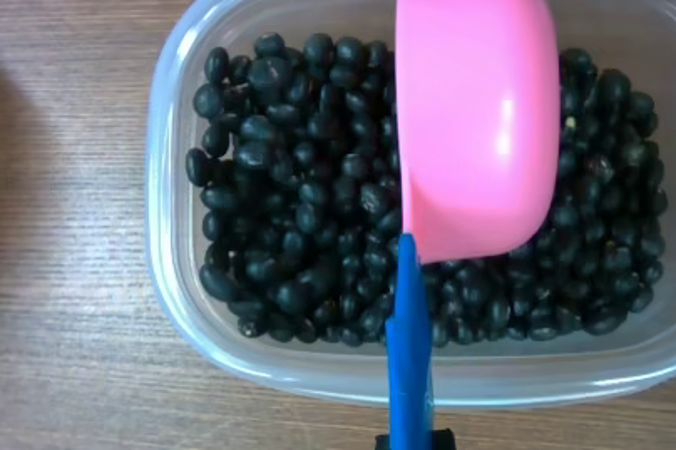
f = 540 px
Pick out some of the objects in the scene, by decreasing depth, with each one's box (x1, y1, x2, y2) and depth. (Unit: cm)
1. black bean: [599, 69, 631, 105]; 16.9 cm
2. black bean: [527, 316, 559, 341]; 16.5 cm
3. black bean: [340, 291, 363, 321]; 16.1 cm
4. black bean: [341, 154, 370, 181]; 15.6 cm
5. black bean: [335, 37, 366, 67]; 15.4 cm
6. black bean: [294, 202, 323, 234]; 15.4 cm
7. black bean: [328, 64, 361, 89]; 15.3 cm
8. black bean: [266, 104, 303, 127]; 15.2 cm
9. black bean: [306, 112, 340, 141]; 15.2 cm
10. black bean: [254, 33, 284, 57]; 15.2 cm
11. black bean: [248, 57, 291, 94]; 15.0 cm
12. black bean: [239, 115, 278, 142]; 14.9 cm
13. black bean: [234, 141, 273, 169]; 14.9 cm
14. black bean: [192, 84, 224, 119]; 14.8 cm
15. black bean: [204, 47, 231, 84]; 14.7 cm
16. black bean: [186, 149, 214, 187]; 14.7 cm
17. black bean: [199, 264, 239, 303]; 14.6 cm

